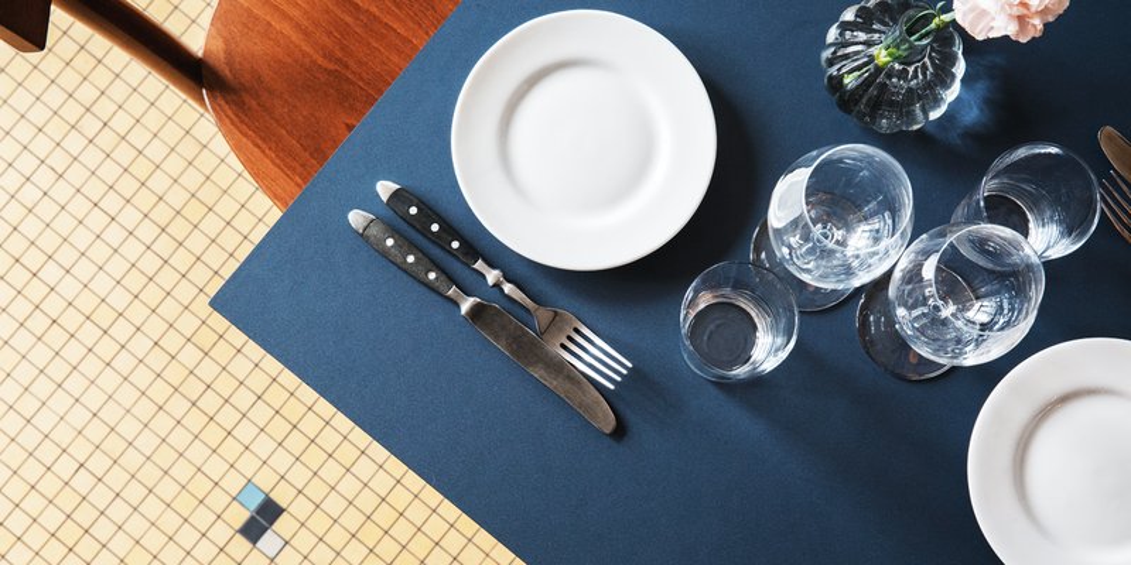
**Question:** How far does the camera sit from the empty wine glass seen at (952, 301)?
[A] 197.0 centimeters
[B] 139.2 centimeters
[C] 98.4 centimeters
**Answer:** [C]

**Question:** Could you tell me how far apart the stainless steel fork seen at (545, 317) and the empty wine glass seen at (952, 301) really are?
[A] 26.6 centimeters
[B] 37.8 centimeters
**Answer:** [A]

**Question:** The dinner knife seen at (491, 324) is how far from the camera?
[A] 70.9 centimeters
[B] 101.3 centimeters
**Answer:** [B]

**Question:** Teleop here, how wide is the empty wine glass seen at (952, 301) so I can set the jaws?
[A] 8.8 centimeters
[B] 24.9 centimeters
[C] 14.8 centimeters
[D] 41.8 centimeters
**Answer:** [A]

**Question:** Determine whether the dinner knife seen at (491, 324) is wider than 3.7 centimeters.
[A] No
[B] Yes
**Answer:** [A]

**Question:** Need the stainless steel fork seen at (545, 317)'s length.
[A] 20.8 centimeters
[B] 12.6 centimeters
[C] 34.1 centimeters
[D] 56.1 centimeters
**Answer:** [A]

